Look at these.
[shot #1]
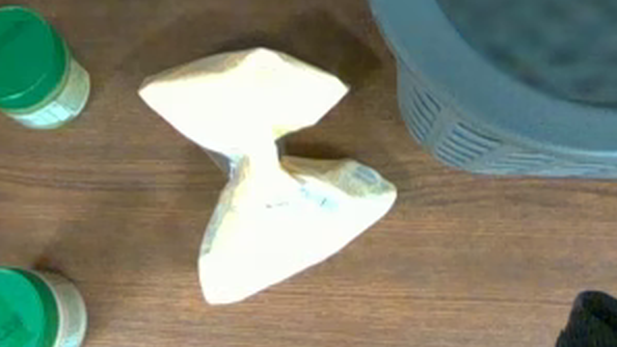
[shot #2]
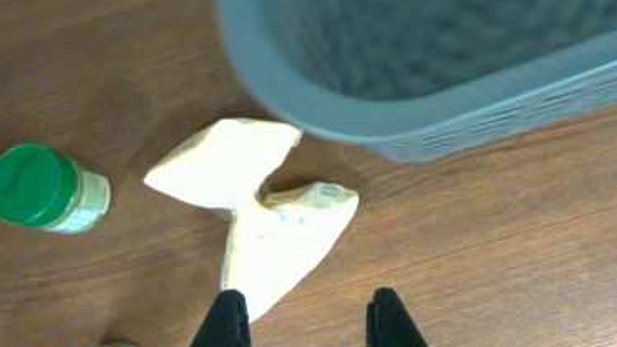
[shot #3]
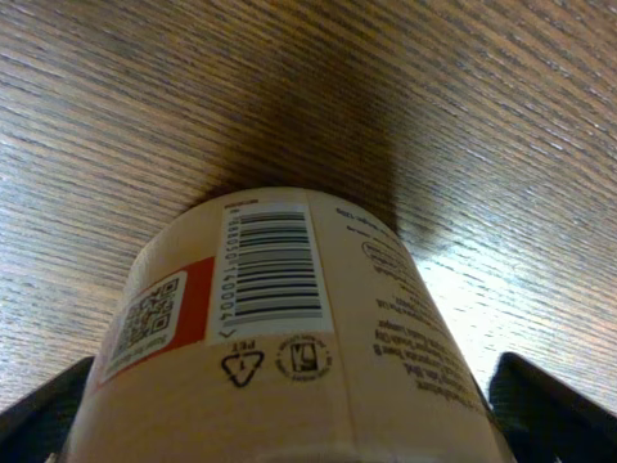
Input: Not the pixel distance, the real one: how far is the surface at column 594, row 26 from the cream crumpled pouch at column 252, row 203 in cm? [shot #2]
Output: About 33.5 cm
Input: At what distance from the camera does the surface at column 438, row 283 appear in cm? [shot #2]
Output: About 45.9 cm
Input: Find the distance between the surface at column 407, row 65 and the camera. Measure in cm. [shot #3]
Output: About 7.6 cm
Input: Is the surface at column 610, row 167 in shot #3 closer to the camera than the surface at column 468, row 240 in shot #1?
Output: Yes
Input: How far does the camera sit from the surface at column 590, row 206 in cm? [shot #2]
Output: About 44.9 cm
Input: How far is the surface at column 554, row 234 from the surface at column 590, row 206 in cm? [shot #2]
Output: About 3.9 cm
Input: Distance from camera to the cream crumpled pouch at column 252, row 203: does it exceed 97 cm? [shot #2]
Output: No
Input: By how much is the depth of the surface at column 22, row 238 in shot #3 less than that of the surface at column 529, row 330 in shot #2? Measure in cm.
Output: 35.0 cm
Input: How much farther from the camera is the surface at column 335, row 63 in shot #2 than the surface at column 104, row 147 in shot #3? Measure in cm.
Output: 39.8 cm
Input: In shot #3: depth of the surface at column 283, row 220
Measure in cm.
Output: About 7.6 cm
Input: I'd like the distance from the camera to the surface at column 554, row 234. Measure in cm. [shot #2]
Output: About 44.9 cm
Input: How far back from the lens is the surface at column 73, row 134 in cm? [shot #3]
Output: About 7.8 cm
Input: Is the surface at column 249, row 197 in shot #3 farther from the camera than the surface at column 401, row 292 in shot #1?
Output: No
